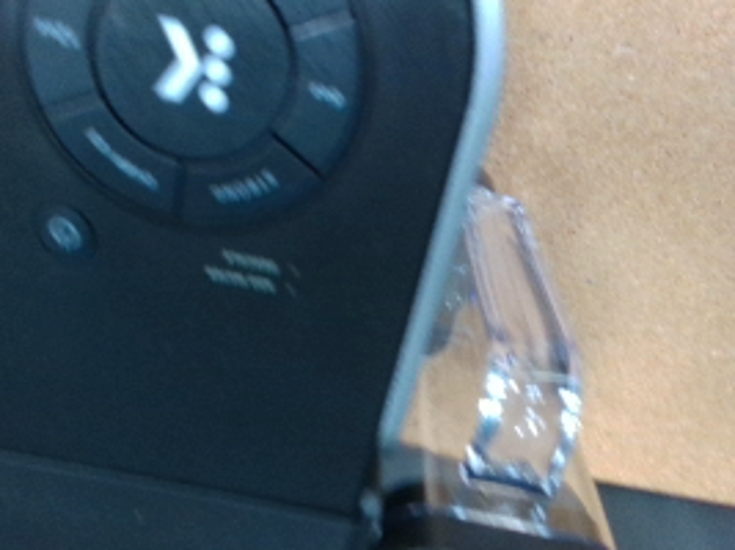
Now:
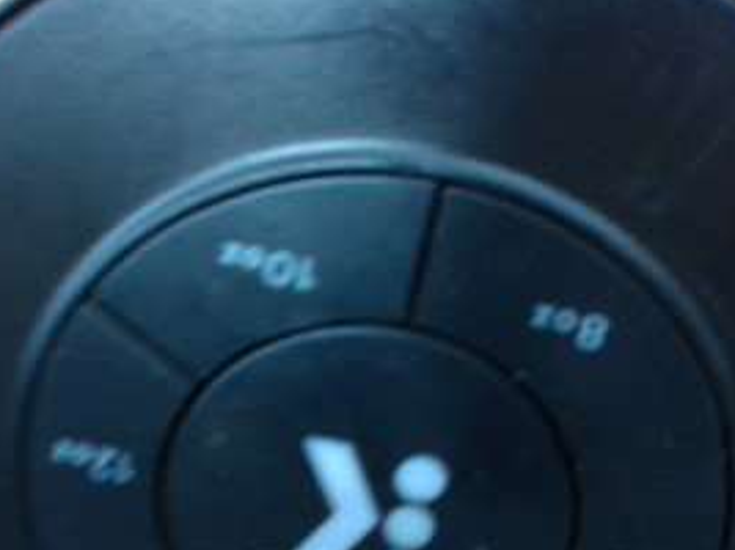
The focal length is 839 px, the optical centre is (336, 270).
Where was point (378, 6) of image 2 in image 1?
out of view
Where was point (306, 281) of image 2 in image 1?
out of view
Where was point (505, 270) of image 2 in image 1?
out of view
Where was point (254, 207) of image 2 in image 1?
out of view
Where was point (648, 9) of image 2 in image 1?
out of view
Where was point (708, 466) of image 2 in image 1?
[346, 29]
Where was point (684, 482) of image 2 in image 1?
[336, 38]
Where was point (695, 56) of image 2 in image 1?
out of view
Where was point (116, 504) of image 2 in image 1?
[71, 58]
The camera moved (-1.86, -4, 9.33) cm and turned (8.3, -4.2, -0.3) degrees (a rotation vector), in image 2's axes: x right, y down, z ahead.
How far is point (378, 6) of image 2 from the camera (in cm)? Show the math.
Same point in image 1: out of view, so can't triangulate
Depth by eye: about 6.5 cm
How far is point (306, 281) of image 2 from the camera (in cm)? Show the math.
Same point in image 1: out of view, so can't triangulate
Depth by eye: about 7.2 cm
